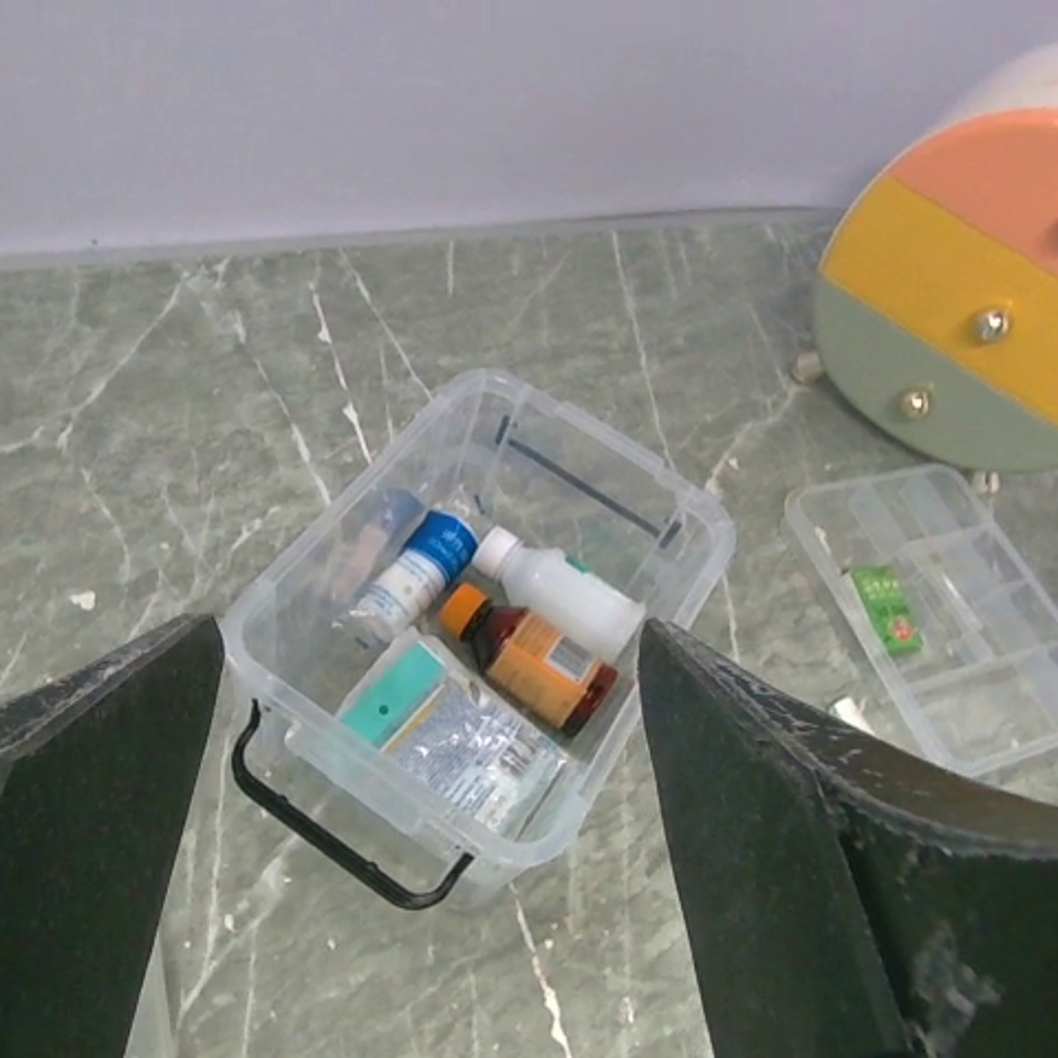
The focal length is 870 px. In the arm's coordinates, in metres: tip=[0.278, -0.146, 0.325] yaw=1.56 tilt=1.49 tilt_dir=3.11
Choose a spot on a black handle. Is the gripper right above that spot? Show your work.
Black handle: at (366, 871)
Spot straight below the gripper: (328, 954)
Error right in the picture ~ 0.008 m
Error up in the picture ~ 0.020 m
Picture right, in the arm's axes = (cos(yaw), sin(yaw)) = (cos(1.56), sin(1.56)) = (0.011, 1.000)
Picture up, in the arm's axes = (-sin(yaw), cos(yaw)) = (-1.000, 0.011)
Move = error right * picture right + error up * picture up = 0.008 * (0.011, 1.000) + 0.020 * (-1.000, 0.011) = (-0.020, 0.008) m
Target = tip + move = (0.278, -0.146) + (-0.020, 0.008) = (0.258, -0.138) m
Distance to move = sqrt((-0.020)**2 + 0.008**2) = 0.022 m
Lined up (within 0.02 m)? 0.022 >= 0.02, so no
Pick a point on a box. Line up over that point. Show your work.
Box: at (494, 450)
Spot straight below the gripper: (328, 954)
Error right in the picture ~ 0.063 m
Error up in the picture ~ 0.256 m
Picture right, in the arm's axes = (cos(yaw), sin(yaw)) = (cos(1.56), sin(1.56)) = (0.011, 1.000)
Picture up, in the arm's axes = (-sin(yaw), cos(yaw)) = (-1.000, 0.011)
Move = error right * picture right + error up * picture up = 0.063 * (0.011, 1.000) + 0.256 * (-1.000, 0.011) = (-0.255, 0.066) m
Target = tip + move = (0.278, -0.146) + (-0.255, 0.066) = (0.023, -0.080) m
Distance to move = sqrt((-0.255)**2 + 0.066**2) = 0.263 m
Lined up already (within 0.02 m)? 0.263 >= 0.02, so no
